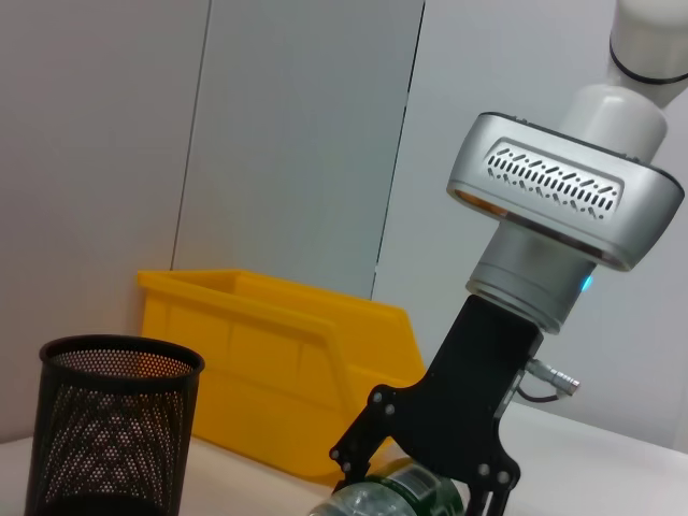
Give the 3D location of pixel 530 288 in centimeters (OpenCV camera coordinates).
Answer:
(9.5, 1.4, 32.3)

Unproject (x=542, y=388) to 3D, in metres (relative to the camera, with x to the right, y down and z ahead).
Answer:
(0.259, 0.161, 0.828)

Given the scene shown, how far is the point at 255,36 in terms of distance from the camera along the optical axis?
60.3 centimetres

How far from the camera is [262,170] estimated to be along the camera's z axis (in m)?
0.655

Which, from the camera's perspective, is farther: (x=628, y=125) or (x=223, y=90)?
(x=223, y=90)

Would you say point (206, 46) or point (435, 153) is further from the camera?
point (435, 153)

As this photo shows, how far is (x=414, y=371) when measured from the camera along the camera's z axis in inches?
22.26

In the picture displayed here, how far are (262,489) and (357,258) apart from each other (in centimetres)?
45.6

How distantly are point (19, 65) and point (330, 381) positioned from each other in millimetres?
288

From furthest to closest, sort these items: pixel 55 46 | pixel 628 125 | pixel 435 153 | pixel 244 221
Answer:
pixel 435 153 → pixel 244 221 → pixel 55 46 → pixel 628 125

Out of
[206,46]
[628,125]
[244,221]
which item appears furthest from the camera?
[244,221]

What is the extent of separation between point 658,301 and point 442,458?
55.0 centimetres

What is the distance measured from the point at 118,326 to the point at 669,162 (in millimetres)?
631

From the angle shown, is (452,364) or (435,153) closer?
(452,364)

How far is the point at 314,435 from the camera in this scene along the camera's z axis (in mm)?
468

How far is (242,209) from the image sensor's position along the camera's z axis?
639 mm

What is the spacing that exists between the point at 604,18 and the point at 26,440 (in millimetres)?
757

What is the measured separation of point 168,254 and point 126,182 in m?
0.080

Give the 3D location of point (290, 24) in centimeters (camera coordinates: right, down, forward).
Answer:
(-4.5, -23.2, 64.5)

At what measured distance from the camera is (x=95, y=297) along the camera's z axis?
1.663 ft

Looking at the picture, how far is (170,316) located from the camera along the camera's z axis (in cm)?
52.3

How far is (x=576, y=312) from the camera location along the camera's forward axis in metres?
0.812

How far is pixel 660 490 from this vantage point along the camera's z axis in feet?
1.925
